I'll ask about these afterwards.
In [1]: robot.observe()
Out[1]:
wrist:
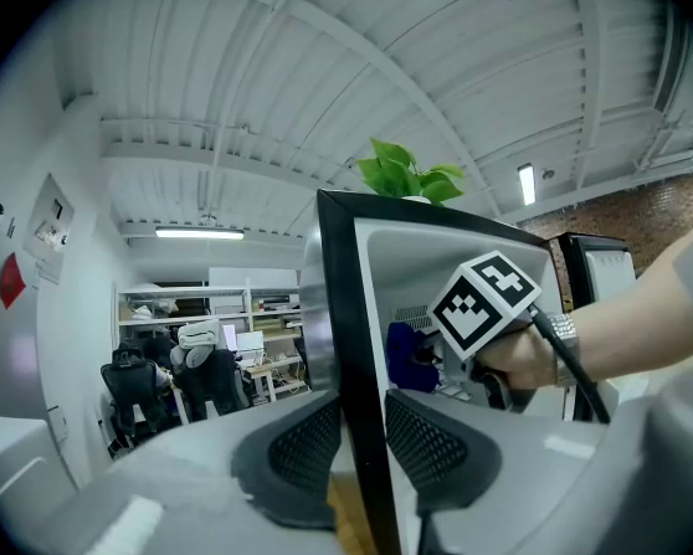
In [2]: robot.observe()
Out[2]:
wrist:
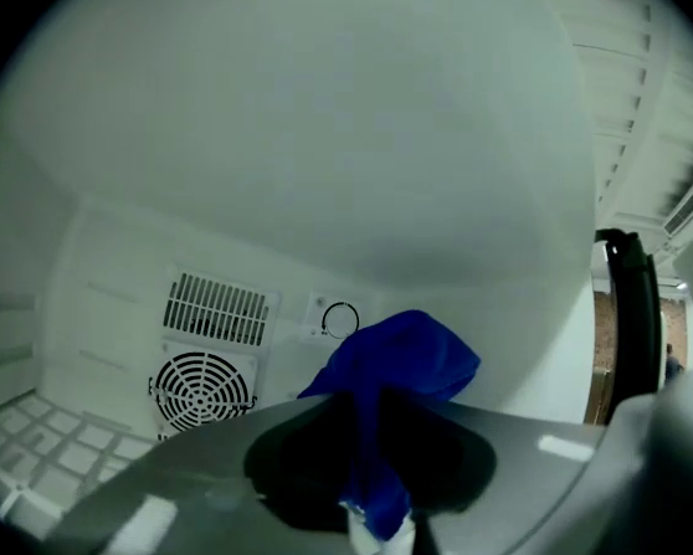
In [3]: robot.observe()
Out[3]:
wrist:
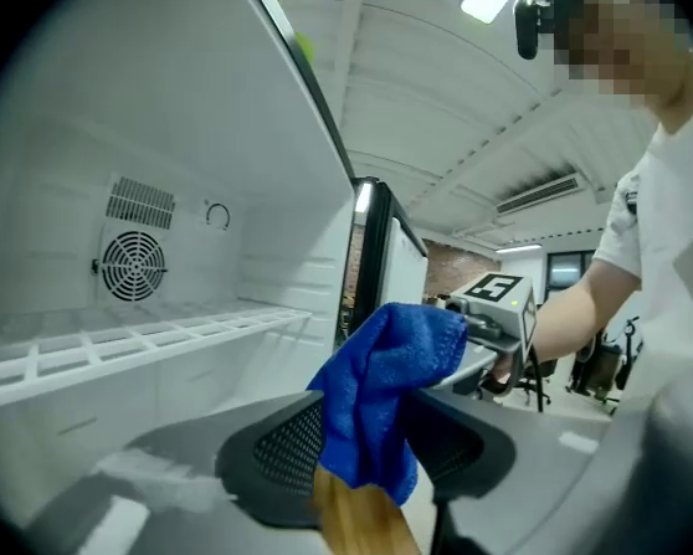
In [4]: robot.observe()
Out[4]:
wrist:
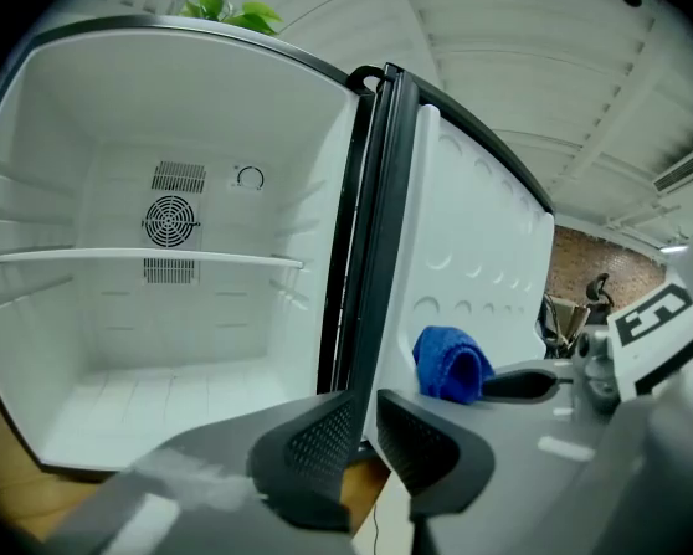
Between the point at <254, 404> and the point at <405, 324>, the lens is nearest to the point at <405, 324>.
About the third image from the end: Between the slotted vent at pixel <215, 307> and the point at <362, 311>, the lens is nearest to the slotted vent at pixel <215, 307>.
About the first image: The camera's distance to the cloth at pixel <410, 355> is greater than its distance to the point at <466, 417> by 177 mm.
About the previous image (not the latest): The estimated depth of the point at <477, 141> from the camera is 1606 mm.
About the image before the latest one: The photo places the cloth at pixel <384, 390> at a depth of 90 mm.
